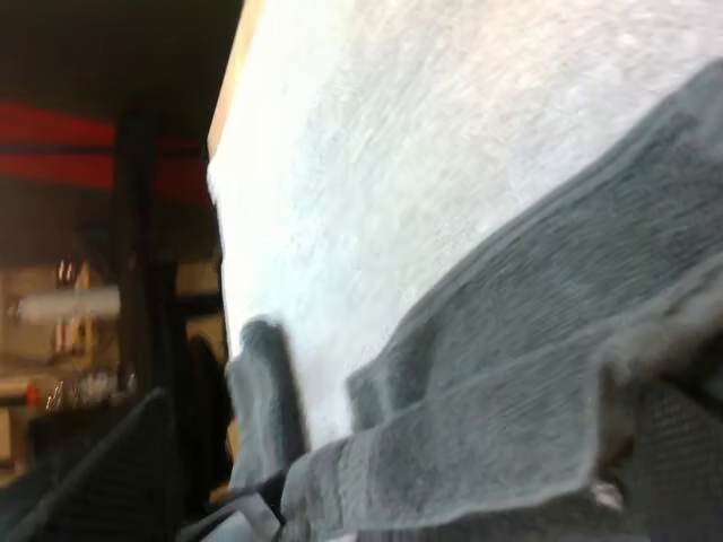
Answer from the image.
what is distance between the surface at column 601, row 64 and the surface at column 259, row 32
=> Approx. 0.343 m
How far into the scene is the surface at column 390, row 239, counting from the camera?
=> Approx. 0.310 m
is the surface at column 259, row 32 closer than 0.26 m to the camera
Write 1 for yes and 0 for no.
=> 0
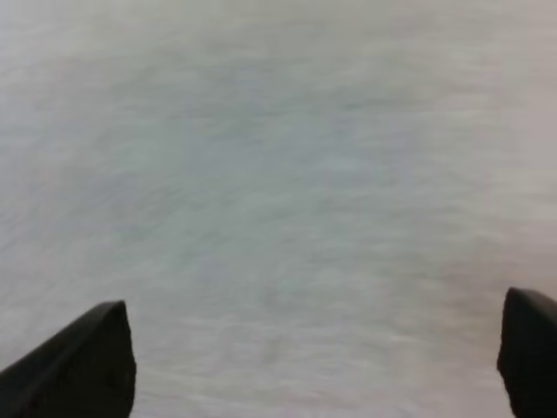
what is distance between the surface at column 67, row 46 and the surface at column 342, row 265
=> Approx. 0.345 m
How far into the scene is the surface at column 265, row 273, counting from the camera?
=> Approx. 0.375 m
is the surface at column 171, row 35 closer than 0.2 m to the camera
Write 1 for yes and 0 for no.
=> 0
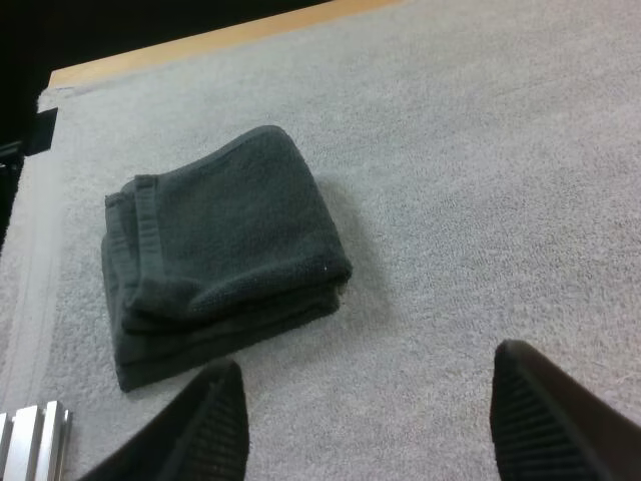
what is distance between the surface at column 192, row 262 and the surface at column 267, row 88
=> Approx. 0.218 m
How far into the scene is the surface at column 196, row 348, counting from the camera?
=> Approx. 0.328 m
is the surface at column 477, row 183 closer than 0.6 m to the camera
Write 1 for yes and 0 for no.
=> 1
